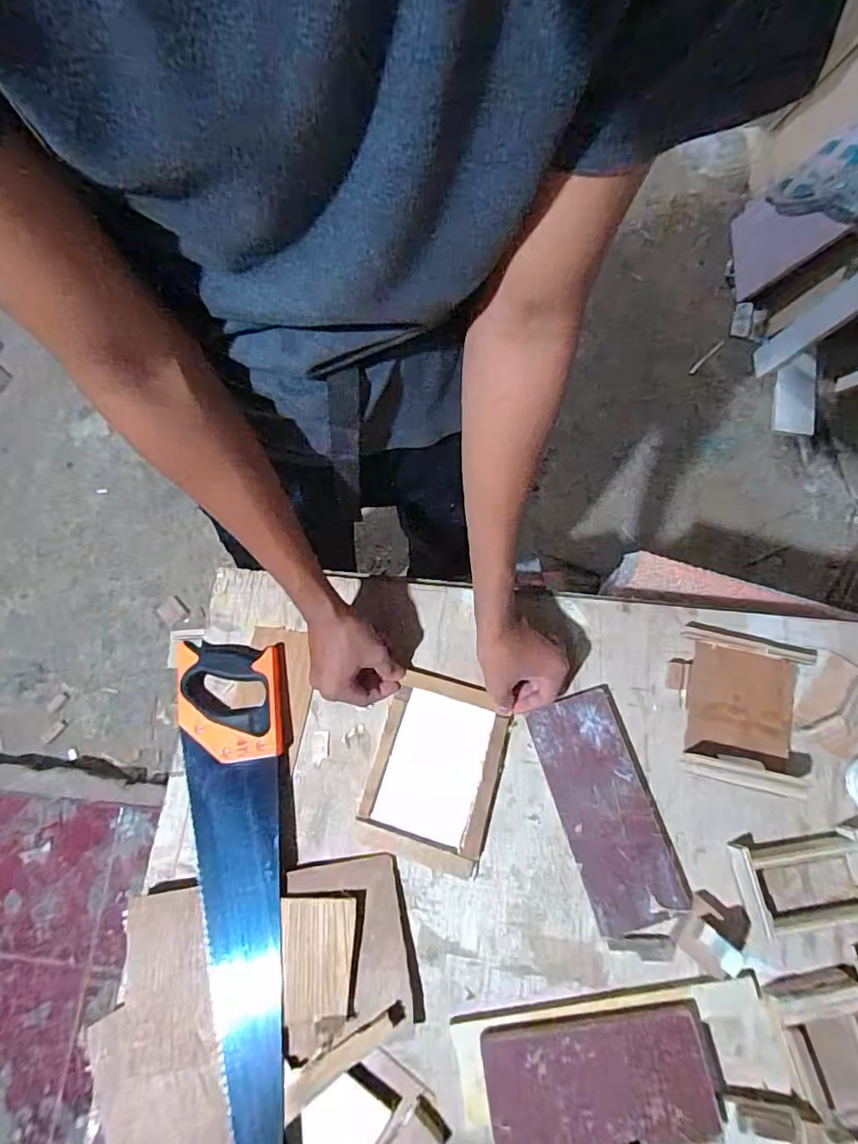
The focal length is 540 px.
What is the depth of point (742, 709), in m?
0.538
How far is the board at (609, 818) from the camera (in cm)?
55.1
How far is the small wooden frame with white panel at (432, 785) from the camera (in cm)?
58.6
